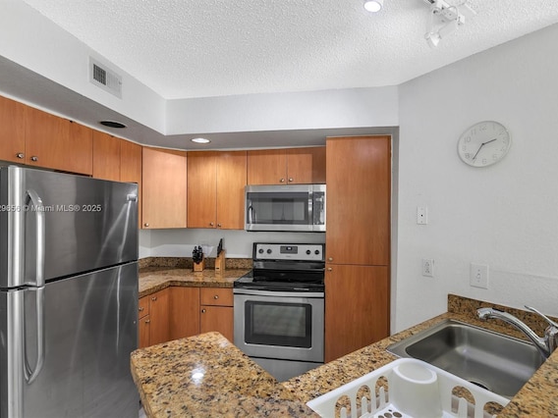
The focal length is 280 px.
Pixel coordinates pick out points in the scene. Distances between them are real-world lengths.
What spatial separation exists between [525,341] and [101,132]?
9.46 feet

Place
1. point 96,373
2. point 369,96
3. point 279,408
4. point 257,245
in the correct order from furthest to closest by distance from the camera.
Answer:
point 257,245
point 369,96
point 96,373
point 279,408

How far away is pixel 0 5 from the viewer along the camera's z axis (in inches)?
47.2

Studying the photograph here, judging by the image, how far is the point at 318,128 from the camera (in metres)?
2.13

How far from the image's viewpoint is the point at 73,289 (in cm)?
147

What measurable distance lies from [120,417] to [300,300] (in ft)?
4.54

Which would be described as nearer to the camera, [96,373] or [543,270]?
[543,270]

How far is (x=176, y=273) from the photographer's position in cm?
279

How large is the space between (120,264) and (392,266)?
6.33 feet

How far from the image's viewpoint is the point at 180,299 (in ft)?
8.23

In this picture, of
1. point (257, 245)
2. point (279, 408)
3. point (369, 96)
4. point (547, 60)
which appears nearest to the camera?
point (279, 408)

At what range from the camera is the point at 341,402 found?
2.81 ft

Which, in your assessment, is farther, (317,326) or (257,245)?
(257,245)

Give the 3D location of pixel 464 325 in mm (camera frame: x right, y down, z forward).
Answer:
(965, 604, 1414)

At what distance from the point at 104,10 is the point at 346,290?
89.8 inches

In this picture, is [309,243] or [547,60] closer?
[547,60]

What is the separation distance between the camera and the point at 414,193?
1.84 meters

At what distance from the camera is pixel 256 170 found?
273 centimetres

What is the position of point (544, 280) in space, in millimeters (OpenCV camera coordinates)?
(1266, 338, 1279)

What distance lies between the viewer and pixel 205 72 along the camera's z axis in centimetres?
187

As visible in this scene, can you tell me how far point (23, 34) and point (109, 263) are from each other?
1186 mm

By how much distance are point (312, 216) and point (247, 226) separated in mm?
629

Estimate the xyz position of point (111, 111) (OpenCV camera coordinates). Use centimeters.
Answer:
(-106, -62, 182)
